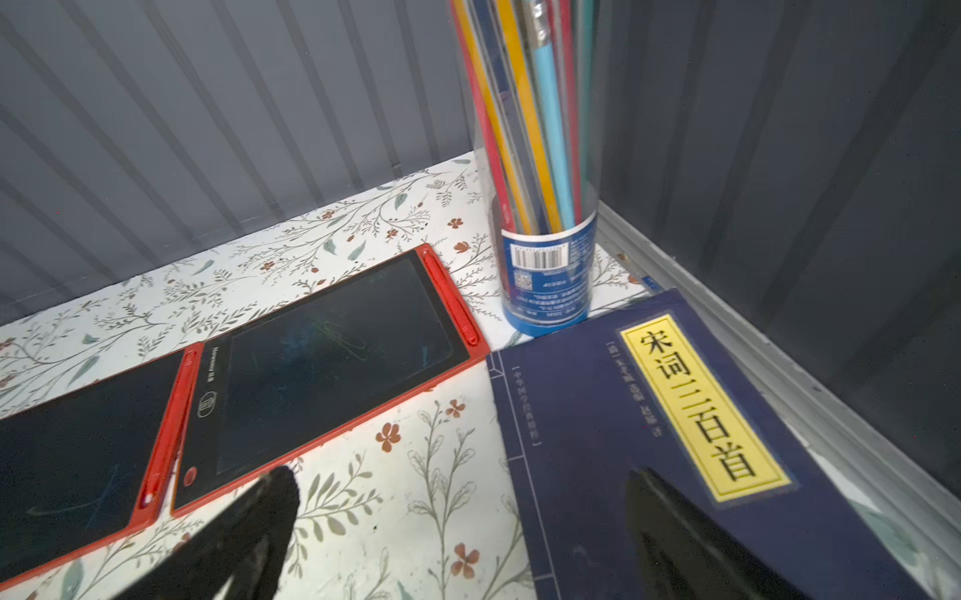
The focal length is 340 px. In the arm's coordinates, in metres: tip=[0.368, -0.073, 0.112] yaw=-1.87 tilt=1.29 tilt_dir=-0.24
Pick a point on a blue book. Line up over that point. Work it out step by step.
Blue book: at (649, 441)
Spot straight below the gripper: (502, 565)
Gap right in the picture ≈ 0.079 m
Gap up in the picture ≈ 0.043 m
Picture right, in the arm's axes = (cos(yaw), sin(yaw)) = (cos(-1.87), sin(-1.87)) = (-0.295, -0.956)
Picture up, in the arm's axes = (-sin(yaw), cos(yaw)) = (0.956, -0.295)
Move = gap right × picture right + gap up × picture up = 0.079 × (-0.295, -0.956) + 0.043 × (0.956, -0.295) = (0.018, -0.088) m
New position = tip + move = (0.368, -0.073) + (0.018, -0.088) = (0.386, -0.161) m
Length of the move = √(0.018² + (-0.088)²) = 0.090 m
Lined up already (within 0.02 m)? 0.090 ≥ 0.02, so no
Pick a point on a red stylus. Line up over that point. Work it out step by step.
Red stylus: at (449, 298)
Spot straight below the gripper: (502, 565)
Gap right in the picture ≈ -0.031 m
Gap up in the picture ≈ 0.163 m
Picture right, in the arm's axes = (cos(yaw), sin(yaw)) = (cos(-1.87), sin(-1.87)) = (-0.295, -0.956)
Picture up, in the arm's axes = (-sin(yaw), cos(yaw)) = (0.956, -0.295)
Move = gap right × picture right + gap up × picture up = -0.031 × (-0.295, -0.956) + 0.163 × (0.956, -0.295) = (0.165, -0.018) m
New position = tip + move = (0.368, -0.073) + (0.165, -0.018) = (0.533, -0.091) m
Length of the move = √(0.165² + (-0.018)²) = 0.166 m
Lined up already (within 0.02 m)? 0.166 ≥ 0.02, so no
